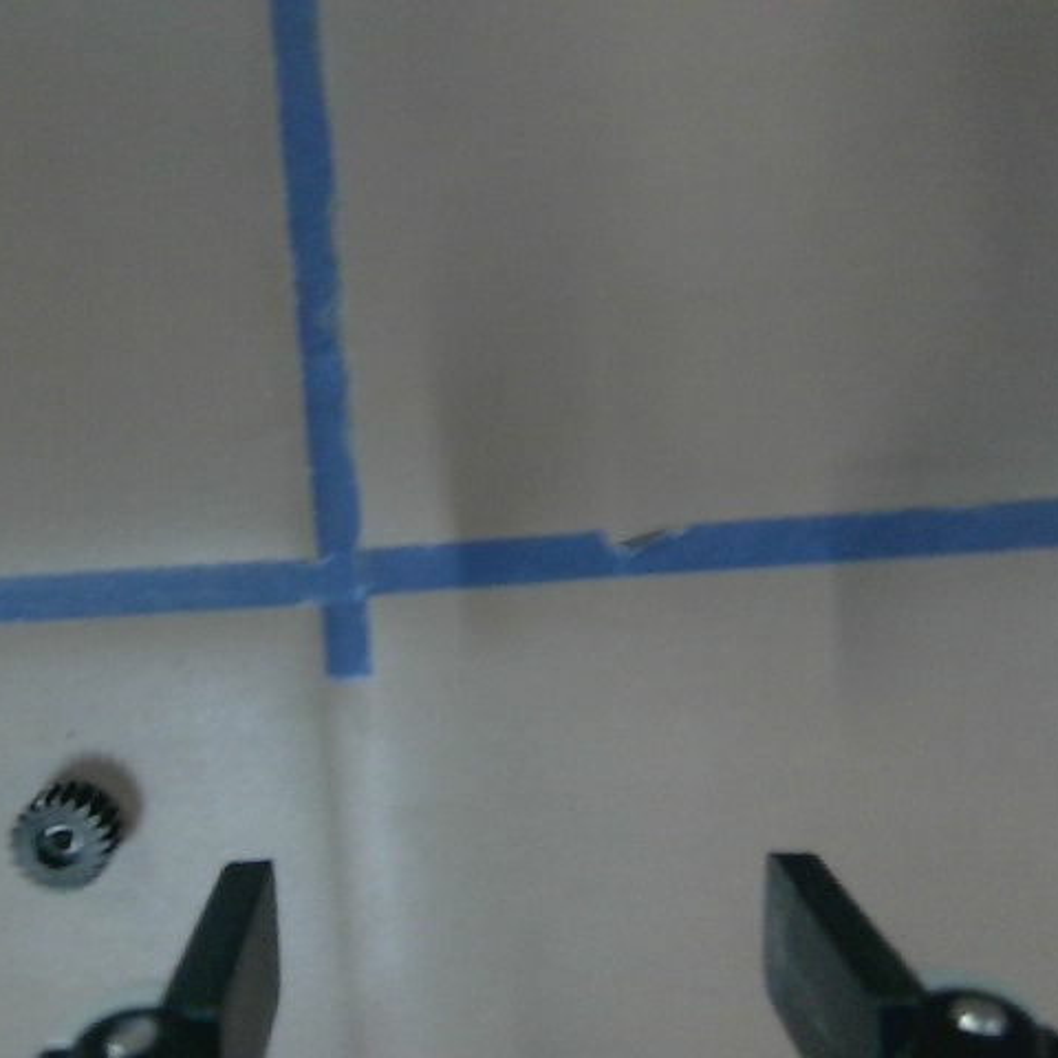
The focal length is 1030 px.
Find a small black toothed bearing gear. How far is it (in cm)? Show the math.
Pixel: (67, 832)
Endpoints: (33, 801), (102, 870)
Apparent size = √((102 - 33)² + (870 - 801)²) = 98 px
True size ≈ 2.1 cm
Distance from the camera = focal length × true size / apparent size = 1030 × 2.1 / 98 = 22.1 cm
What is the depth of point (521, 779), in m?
0.22
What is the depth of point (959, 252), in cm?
19.5
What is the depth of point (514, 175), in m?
0.20
